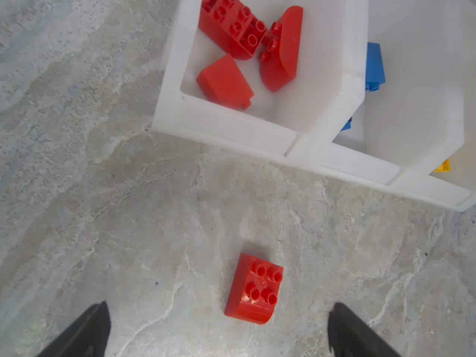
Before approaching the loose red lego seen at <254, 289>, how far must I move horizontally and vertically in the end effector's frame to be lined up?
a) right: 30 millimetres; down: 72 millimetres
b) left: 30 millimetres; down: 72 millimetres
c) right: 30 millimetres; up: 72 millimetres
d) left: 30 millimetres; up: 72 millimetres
a
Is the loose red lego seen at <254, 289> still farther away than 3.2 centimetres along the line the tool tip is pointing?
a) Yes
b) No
a
